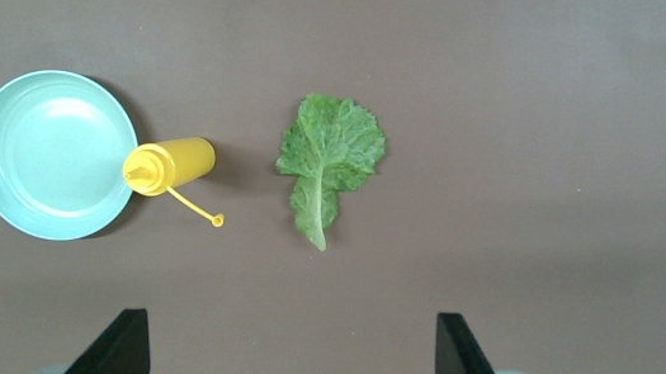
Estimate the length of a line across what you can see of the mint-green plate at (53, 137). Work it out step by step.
Actual size ≈ 19.9 cm
Edges: (44, 237), (62, 71)
Size in the image = √((62 - 44)² + (237 - 71)²) = 167 px
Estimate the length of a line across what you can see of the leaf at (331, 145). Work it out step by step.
Actual size ≈ 14.1 cm
Edges: (292, 208), (358, 105)
Size in the image = √((358 - 292)² + (208 - 105)²) = 122 px
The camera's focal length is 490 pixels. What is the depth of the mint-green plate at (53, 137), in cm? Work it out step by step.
Depth = focal length · actual size / size in the image = 490 · 19.9 / 167 = 58.4 cm
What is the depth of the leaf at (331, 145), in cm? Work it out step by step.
Depth = focal length · actual size / size in the image = 490 · 14.1 / 122 = 56.6 cm
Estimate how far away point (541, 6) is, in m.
0.545
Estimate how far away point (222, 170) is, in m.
0.582
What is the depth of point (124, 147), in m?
0.577
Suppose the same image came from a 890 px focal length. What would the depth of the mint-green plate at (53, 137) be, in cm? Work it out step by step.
Depth = focal length · actual size / size in the image = 890 · 19.9 / 167 = 106.1 cm
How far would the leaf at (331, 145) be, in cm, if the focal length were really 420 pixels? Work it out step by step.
Depth = focal length · actual size / size in the image = 420 · 14.1 / 122 = 48.5 cm
